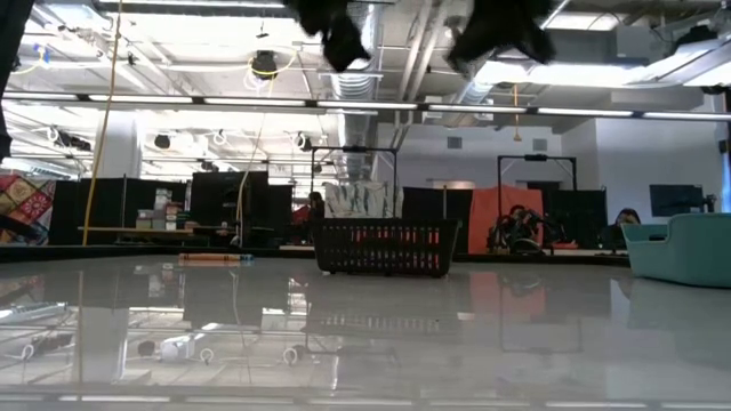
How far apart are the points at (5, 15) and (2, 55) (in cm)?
4.1
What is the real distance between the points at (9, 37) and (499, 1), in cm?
51.6
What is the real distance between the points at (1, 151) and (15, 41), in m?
0.123
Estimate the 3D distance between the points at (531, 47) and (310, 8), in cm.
26.5
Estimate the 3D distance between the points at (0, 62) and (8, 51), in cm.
1.7
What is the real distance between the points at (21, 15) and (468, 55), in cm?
49.6
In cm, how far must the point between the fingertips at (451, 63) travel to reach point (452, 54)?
0.9
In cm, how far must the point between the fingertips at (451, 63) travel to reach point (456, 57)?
1.0
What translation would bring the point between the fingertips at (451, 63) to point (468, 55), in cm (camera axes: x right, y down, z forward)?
1.6, -0.4, -1.1
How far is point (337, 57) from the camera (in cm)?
50.7
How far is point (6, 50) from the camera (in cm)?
40.4
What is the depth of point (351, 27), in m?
0.436
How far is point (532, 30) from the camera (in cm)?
40.7
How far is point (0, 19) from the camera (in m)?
0.390
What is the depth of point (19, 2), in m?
0.407
